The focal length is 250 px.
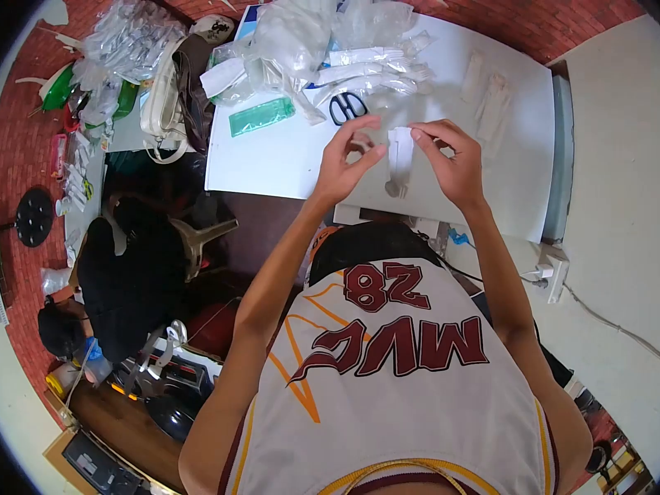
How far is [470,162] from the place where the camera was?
27.5 centimetres

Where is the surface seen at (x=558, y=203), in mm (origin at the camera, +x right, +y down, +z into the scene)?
(675, -134, 514)

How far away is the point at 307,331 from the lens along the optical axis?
29.5cm

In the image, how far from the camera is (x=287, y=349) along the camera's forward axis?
0.885 ft

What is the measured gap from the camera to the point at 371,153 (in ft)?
1.110

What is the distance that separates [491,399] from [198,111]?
82.5 cm

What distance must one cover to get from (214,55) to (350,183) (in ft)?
1.705

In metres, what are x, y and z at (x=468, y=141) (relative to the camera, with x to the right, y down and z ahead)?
(0.181, -0.141, 0.280)

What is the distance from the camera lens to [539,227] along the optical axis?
1.795 ft

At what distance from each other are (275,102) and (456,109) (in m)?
0.434

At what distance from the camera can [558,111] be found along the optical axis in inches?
17.24

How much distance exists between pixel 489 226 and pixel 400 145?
0.176m

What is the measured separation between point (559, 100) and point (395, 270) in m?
0.769

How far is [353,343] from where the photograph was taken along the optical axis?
0.850ft

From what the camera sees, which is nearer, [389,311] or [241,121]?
[389,311]

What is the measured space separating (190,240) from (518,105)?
4.428 feet

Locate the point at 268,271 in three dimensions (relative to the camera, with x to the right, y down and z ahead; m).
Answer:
(-0.096, 0.038, 0.391)

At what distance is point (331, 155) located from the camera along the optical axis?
0.363 meters

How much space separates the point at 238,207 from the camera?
1.436m
